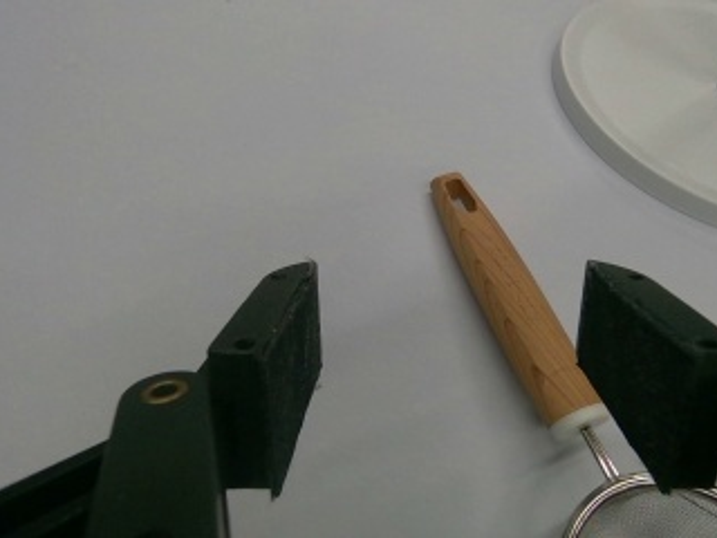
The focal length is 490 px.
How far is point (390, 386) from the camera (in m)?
0.17
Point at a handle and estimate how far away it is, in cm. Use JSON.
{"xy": [507, 297], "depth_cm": 16.9}
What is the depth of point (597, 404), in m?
0.15
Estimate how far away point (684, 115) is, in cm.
26.8
